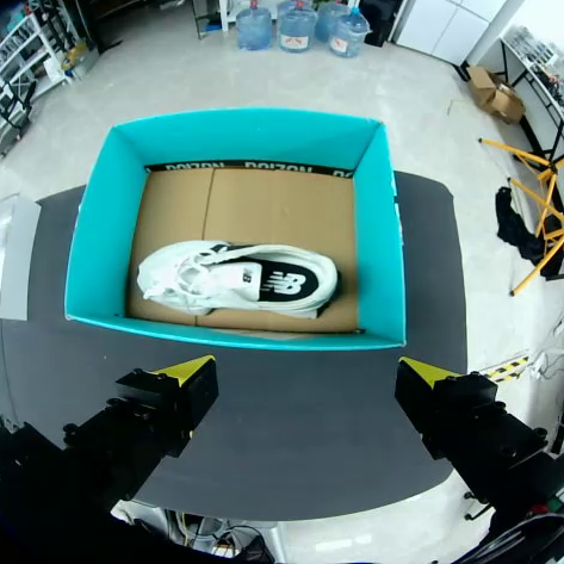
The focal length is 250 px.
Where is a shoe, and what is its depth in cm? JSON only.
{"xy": [196, 277], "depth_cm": 29.7}
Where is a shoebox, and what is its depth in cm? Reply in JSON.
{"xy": [302, 179], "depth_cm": 41.7}
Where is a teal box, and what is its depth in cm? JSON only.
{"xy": [349, 146], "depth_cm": 34.4}
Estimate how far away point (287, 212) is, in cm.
40.6
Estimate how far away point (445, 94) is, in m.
1.590
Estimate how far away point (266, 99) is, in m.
1.345
